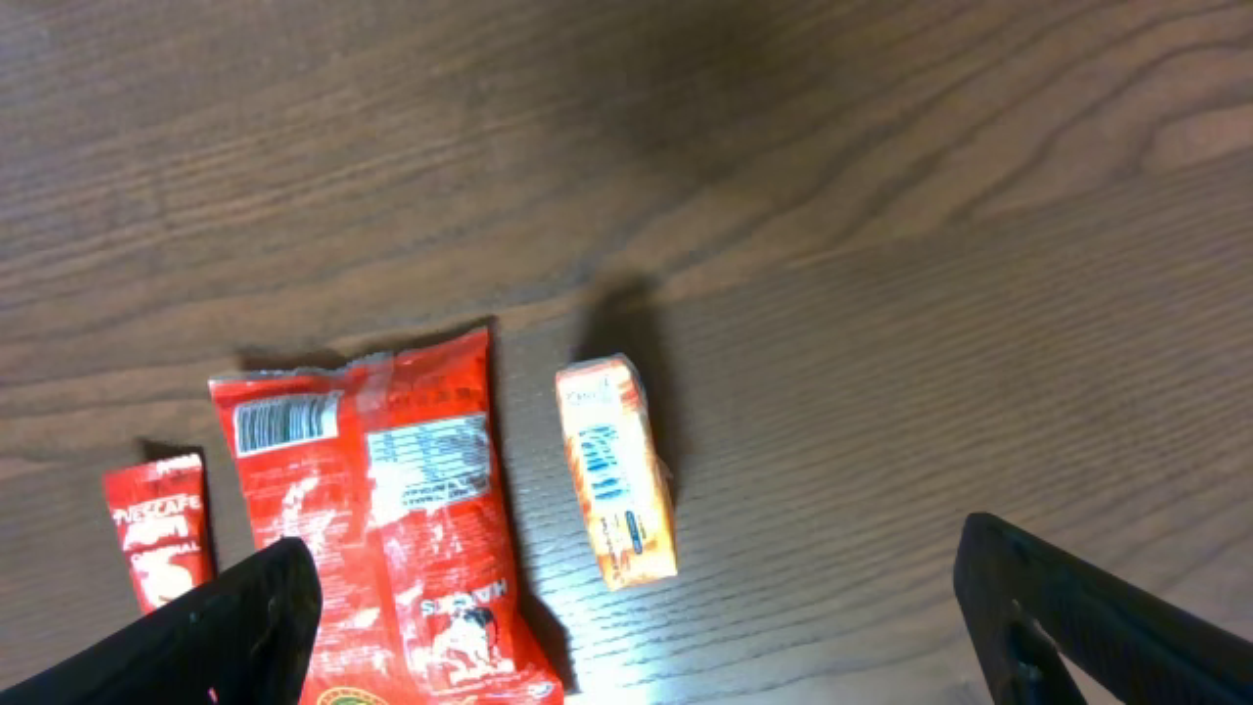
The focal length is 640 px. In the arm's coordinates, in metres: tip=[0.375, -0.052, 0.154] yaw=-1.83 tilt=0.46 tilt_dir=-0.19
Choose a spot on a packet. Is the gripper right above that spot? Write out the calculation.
Packet: at (611, 457)
Spot straight below the gripper: (634, 467)
Offset right in the image ≈ -0.007 m
Offset up in the image ≈ 0.003 m
Image right, in the arm's axes = (cos(yaw), sin(yaw)) = (cos(-1.83), sin(-1.83)) = (-0.256, -0.967)
Image up, in the arm's axes = (-sin(yaw), cos(yaw)) = (0.967, -0.256)
Move = offset right × image right + offset up × image up = -0.007 × (-0.256, -0.967) + 0.003 × (0.967, -0.256) = (0.005, 0.006) m
New position = tip + move = (0.375, -0.052) + (0.005, 0.006) = (0.380, -0.046) m
Distance to move = √(0.005² + 0.006²) = 0.008 m
Lined up (within 0.02 m)? 0.008 < 0.02, so yes
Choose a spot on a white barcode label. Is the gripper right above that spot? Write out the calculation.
White barcode label: at (280, 422)
Spot straight below the gripper: (634, 467)
Offset right in the image ≈ -0.131 m
Offset up in the image ≈ 0.012 m
Image right, in the arm's axes = (cos(yaw), sin(yaw)) = (cos(-1.83), sin(-1.83)) = (-0.256, -0.967)
Image up, in the arm's axes = (-sin(yaw), cos(yaw)) = (0.967, -0.256)
Move = offset right × image right + offset up × image up = -0.131 × (-0.256, -0.967) + 0.012 × (0.967, -0.256) = (0.045, 0.124) m
New position = tip + move = (0.375, -0.052) + (0.045, 0.124) = (0.420, 0.072) m
Distance to move = √(0.045² + 0.124²) = 0.132 m
Lined up (within 0.02 m)? 0.132 ≥ 0.02, so no
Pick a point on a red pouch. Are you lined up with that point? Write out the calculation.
Red pouch: at (153, 492)
Spot straight below the gripper: (634, 467)
Offset right in the image ≈ -0.198 m
Offset up in the image ≈ -0.019 m
Image right, in the arm's axes = (cos(yaw), sin(yaw)) = (cos(-1.83), sin(-1.83)) = (-0.256, -0.967)
Image up, in the arm's axes = (-sin(yaw), cos(yaw)) = (0.967, -0.256)
Move = offset right × image right + offset up × image up = -0.198 × (-0.256, -0.967) + (-0.019) × (0.967, -0.256) = (0.032, 0.196) m
New position = tip + move = (0.375, -0.052) + (0.032, 0.196) = (0.407, 0.144) m
Distance to move = √(0.032² + 0.196²) = 0.199 m
Lined up (within 0.02 m)? 0.199 ≥ 0.02, so no
